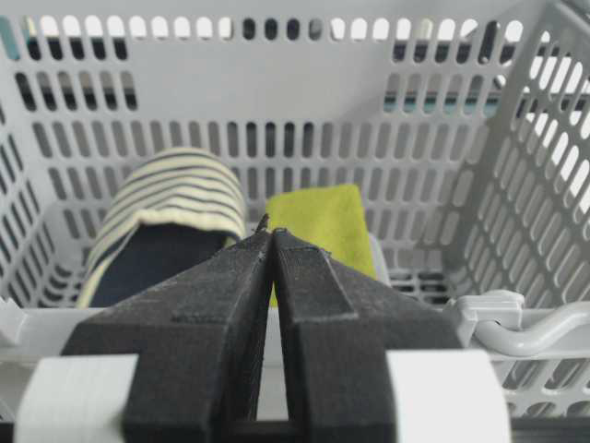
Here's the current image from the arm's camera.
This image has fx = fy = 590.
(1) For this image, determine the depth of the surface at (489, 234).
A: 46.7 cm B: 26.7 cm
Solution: A
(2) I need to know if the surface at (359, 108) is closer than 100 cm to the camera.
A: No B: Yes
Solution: B
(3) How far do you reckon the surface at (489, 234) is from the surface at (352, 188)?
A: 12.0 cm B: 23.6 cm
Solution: A
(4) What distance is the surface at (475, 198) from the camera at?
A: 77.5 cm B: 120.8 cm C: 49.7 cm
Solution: C
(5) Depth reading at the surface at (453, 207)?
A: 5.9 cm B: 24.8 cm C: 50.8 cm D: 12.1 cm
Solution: C
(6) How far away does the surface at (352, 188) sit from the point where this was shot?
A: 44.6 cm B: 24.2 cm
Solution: A
